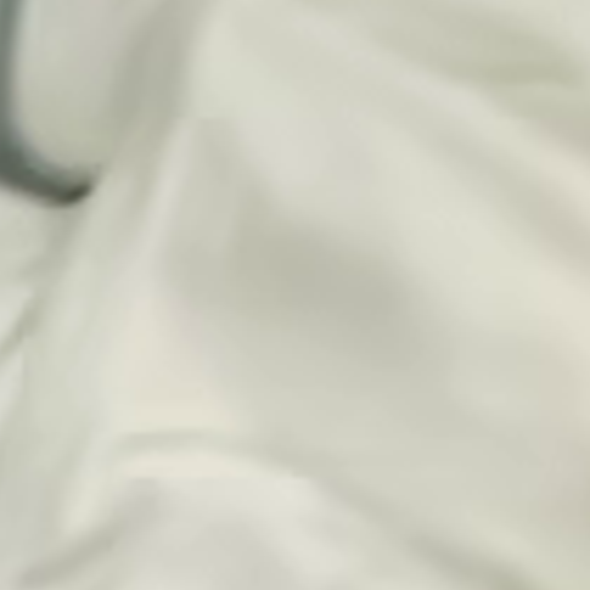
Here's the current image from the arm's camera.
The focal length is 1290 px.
Depth to the point at (x=199, y=143), please. 335 mm, roughly.
From the camera's point of view, is the point at (x=233, y=429) more than 700 mm away? Nope.
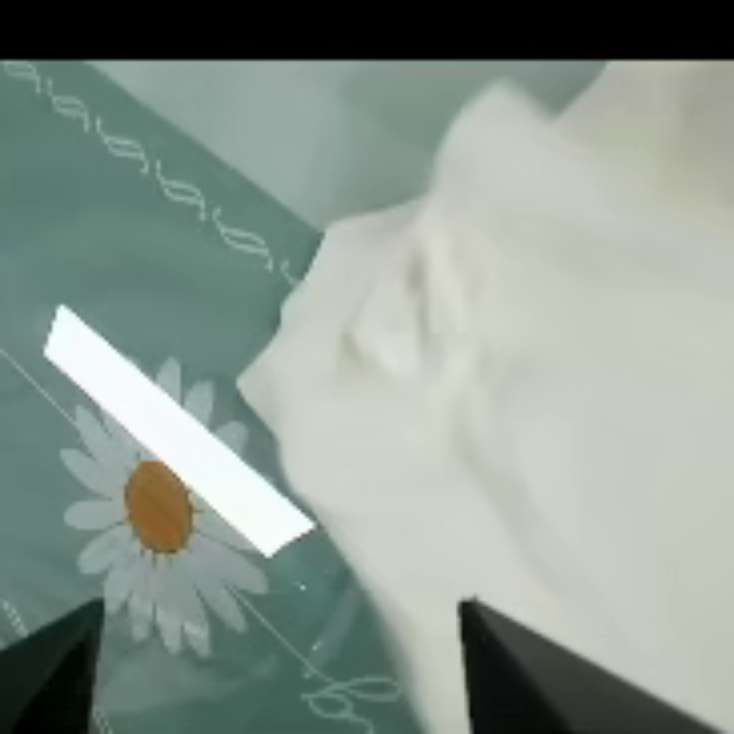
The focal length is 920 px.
Depth to the point at (x=695, y=587), please. 260 mm, roughly.
From the camera's point of view, is the point at (x=206, y=379) more than 200 mm away? Yep.
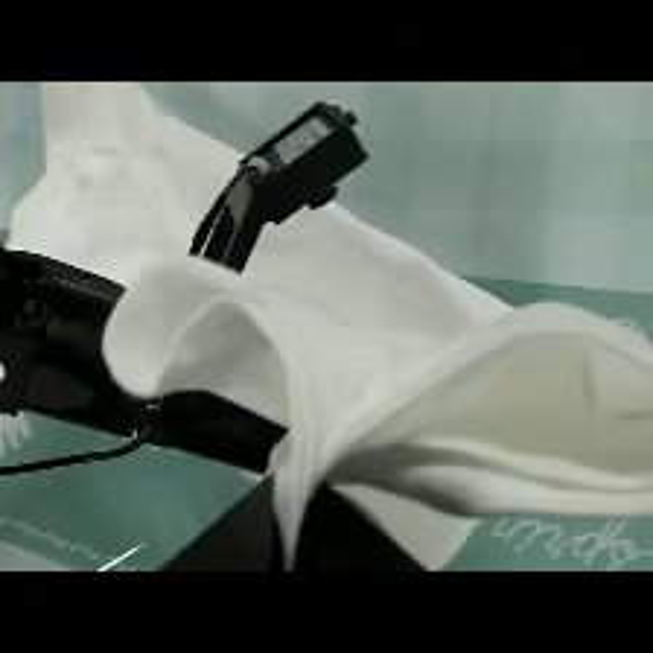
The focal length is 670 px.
Depth to the point at (x=77, y=546), please. 549 mm, roughly.
From the camera's point of view, is the point at (x=491, y=112) more than 200 mm away? Yep.
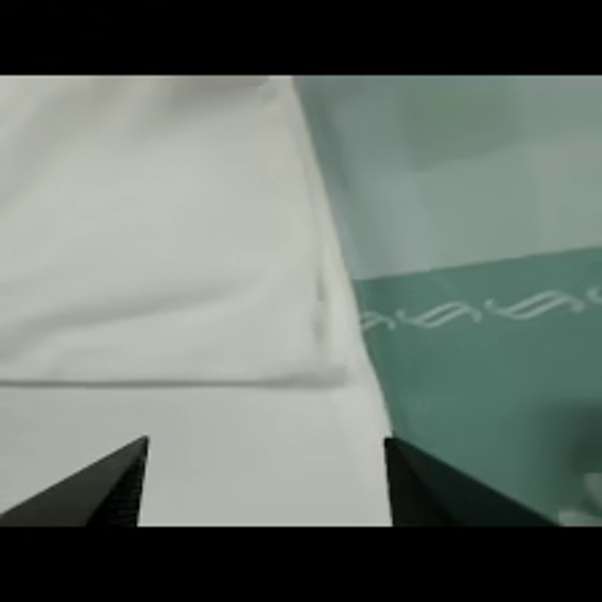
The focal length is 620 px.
Depth to the point at (x=60, y=189), please. 328 mm, roughly.
From the camera's point of view, is the point at (x=57, y=176) more than 140 mm away? Yep.
